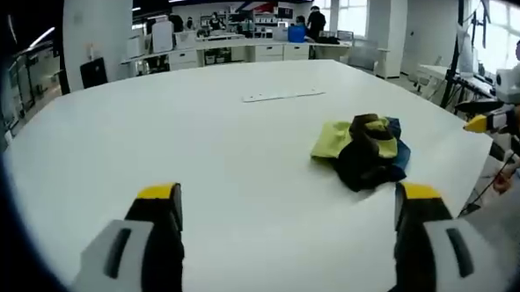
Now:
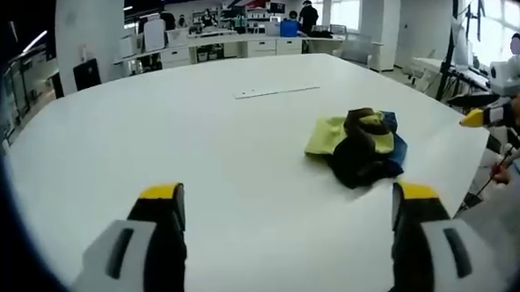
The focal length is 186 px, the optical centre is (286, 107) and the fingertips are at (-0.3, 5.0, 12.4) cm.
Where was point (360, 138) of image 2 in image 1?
[365, 142]
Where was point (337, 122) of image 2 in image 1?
[343, 127]
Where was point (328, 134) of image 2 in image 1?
[334, 138]
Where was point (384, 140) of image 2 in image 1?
[387, 145]
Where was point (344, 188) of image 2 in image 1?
[349, 191]
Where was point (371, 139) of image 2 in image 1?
[376, 144]
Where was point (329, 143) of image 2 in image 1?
[334, 147]
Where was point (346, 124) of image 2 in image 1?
[351, 129]
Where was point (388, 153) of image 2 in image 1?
[392, 158]
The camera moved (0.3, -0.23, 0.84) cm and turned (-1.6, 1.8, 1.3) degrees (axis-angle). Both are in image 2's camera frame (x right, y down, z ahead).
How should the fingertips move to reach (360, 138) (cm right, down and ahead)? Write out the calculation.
In image 1: (365, 142)
Lens distortion: small
With the camera's turn undone = (365, 142) rotated by (1.6, -1.8, -1.3) degrees = (359, 135)
Parallax in y = 135 - 138 = -3 px, too small to triangulate
Depth ≈ 27.3 cm
Right of the camera ≈ 11.6 cm
Down from the camera ≈ 4.8 cm
From the fingertips = (right, down, depth) - fingertips = (11.6, 4.8, 27.3) - (-0.3, 5.0, 12.4) = (11.9, -0.2, 14.9) cm
Is that point where the fingertips would close? no
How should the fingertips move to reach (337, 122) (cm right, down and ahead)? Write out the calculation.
In image 1: (343, 127)
Lens distortion: small
With the camera's turn undone = (343, 127) rotated by (1.6, -1.8, -1.3) degrees = (337, 120)
Parallax in y = 120 - 122 = -2 px, too small to triangulate
Depth ≈ 33.0 cm
Right of the camera ≈ 9.3 cm
Down from the camera ≈ 2.8 cm
From the fingertips = (right, down, depth) - fingertips = (9.3, 2.8, 33.0) - (-0.3, 5.0, 12.4) = (9.6, -2.2, 20.6) cm
Is that point where the fingertips would close? no
